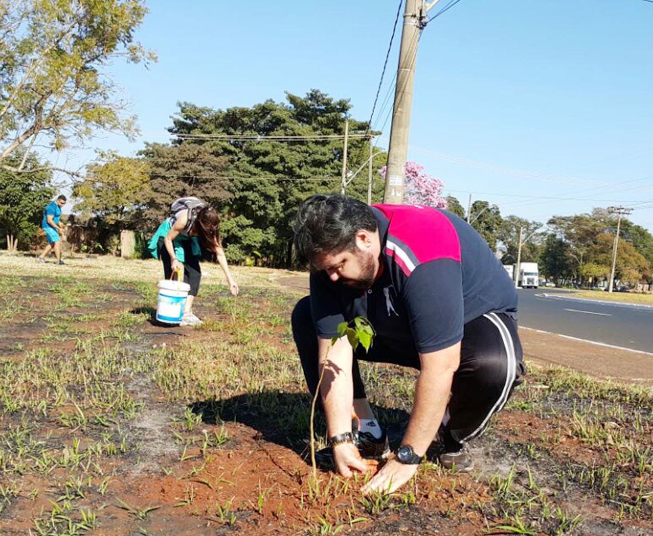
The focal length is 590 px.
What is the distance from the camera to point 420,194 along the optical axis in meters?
42.8

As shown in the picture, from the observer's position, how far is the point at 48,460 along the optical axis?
2.51m

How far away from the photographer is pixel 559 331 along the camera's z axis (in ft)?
35.0

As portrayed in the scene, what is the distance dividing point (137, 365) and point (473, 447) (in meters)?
2.51

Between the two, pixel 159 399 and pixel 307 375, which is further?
pixel 159 399

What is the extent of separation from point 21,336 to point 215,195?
27.9 meters

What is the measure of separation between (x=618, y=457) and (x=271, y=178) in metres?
32.8

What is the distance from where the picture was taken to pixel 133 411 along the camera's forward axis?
10.5ft

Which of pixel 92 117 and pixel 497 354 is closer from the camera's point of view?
pixel 497 354

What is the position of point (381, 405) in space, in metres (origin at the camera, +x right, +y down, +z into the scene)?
(0.34, 0.85, 3.62)

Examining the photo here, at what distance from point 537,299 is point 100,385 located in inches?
947

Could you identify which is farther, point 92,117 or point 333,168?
point 333,168

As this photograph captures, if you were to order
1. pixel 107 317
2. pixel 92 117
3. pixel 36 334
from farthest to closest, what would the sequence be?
pixel 92 117
pixel 107 317
pixel 36 334

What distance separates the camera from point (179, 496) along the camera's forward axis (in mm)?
2299

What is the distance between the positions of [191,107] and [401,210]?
36.6m

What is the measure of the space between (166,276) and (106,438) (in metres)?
3.95

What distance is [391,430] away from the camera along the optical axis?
3.18 meters

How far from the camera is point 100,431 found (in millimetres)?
2949

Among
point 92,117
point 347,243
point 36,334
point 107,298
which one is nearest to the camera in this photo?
point 347,243

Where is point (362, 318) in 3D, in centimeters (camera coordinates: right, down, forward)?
(15, 21, 243)

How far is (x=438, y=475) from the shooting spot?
8.30ft

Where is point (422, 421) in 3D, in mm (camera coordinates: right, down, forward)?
(358, 573, 2189)

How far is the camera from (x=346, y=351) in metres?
2.59
